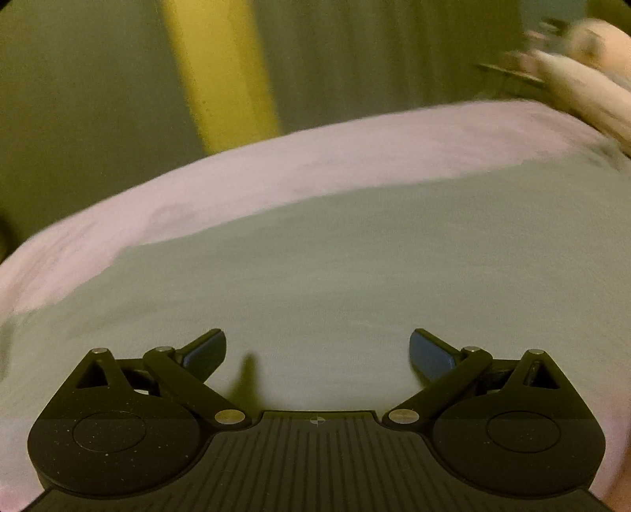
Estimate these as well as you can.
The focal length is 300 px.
Prompt: How far is the spot at pixel (536, 338) from where the picture was taken (inches)?
Response: Around 5.5 inches.

Prompt: How far is the spot at pixel (379, 219) from where the picture was taken (inches)?
Response: Around 9.6 inches.

Prompt: How far is the spot at pixel (298, 88) from where the picture was taken (inches)?
Response: Around 37.3 inches.

Prompt: How far is the spot at pixel (548, 334) from where the picture was taken (inches)?
Response: Around 5.4 inches.

Prompt: How far is the spot at pixel (536, 358) from where the picture was taken (inches)?
Response: Around 3.0 inches.

